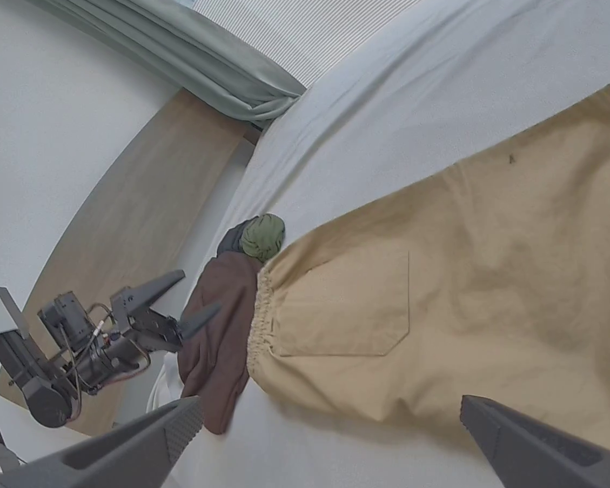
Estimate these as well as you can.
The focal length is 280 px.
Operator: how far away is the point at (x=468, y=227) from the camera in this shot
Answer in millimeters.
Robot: About 220 mm.
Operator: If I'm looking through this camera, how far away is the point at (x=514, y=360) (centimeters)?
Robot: 14.8 cm from the camera.
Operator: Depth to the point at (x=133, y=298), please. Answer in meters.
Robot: Its depth is about 0.295 m.
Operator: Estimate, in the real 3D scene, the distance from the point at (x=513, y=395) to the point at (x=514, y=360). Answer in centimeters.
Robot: 2.4 cm
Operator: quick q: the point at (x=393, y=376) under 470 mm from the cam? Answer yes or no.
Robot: Yes
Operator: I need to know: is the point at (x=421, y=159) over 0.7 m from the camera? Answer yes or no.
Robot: No
